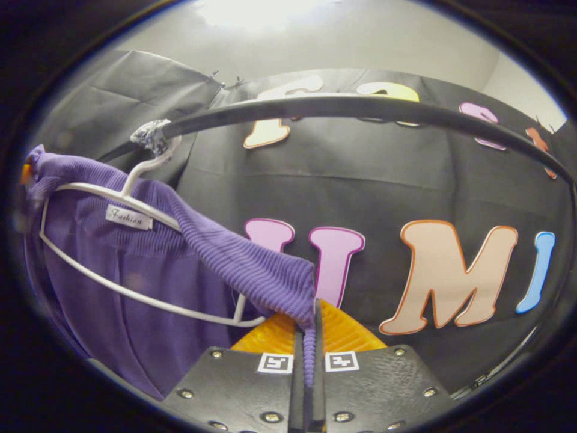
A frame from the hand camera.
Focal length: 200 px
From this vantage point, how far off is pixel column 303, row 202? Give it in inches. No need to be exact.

17 inches.

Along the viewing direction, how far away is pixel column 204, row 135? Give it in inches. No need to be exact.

26 inches.

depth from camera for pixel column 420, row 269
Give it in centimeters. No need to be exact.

29 centimeters.

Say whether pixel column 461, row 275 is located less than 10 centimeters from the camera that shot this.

No.

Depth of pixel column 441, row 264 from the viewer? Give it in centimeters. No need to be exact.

28 centimeters.

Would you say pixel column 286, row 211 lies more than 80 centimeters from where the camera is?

No.

